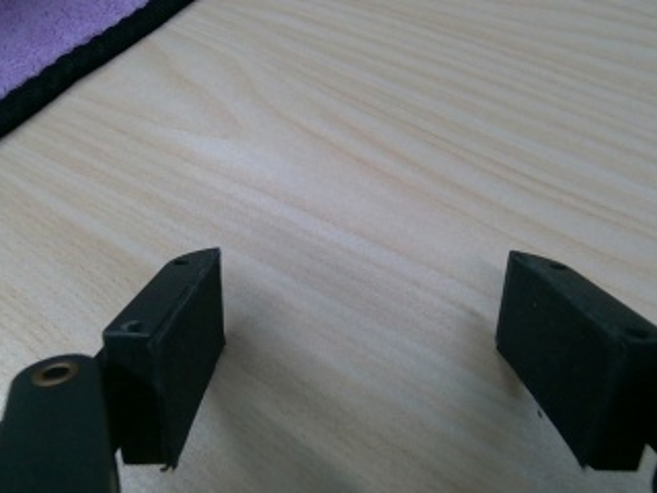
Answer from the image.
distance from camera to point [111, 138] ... 0.14 m
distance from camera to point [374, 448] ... 0.09 m
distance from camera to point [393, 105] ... 0.15 m
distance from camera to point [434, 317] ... 0.11 m
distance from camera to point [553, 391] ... 0.07 m
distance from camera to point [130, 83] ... 0.15 m
